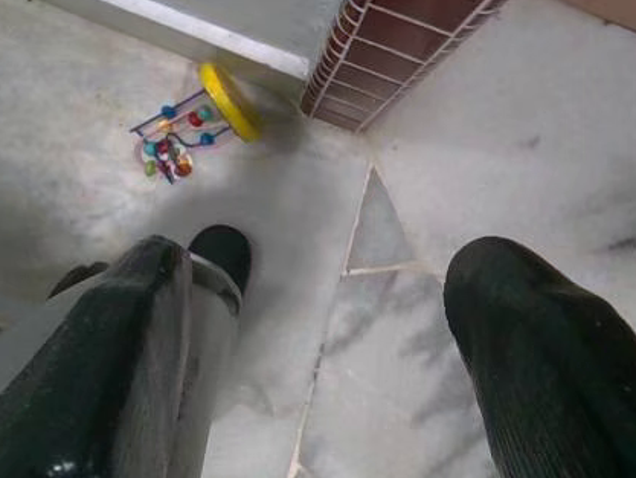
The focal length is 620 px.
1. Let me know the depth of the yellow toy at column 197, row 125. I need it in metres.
0.642m or so.
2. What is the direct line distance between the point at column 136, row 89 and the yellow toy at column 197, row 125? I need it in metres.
That's roughly 0.073m.
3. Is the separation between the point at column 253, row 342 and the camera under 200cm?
yes
